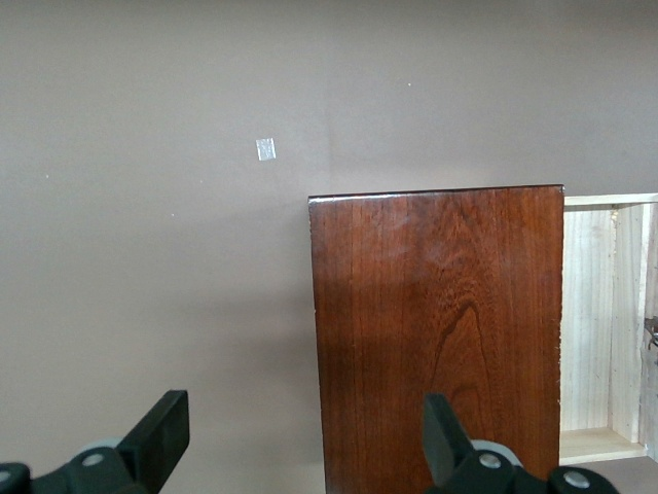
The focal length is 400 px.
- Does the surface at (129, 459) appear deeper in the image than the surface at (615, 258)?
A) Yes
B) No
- B
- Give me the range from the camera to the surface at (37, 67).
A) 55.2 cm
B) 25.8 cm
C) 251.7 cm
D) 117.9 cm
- A
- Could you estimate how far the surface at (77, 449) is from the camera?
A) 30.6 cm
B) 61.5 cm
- B
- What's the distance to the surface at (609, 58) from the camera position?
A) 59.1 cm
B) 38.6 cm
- A
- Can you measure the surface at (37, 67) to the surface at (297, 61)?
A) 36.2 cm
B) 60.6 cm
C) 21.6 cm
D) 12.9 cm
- A
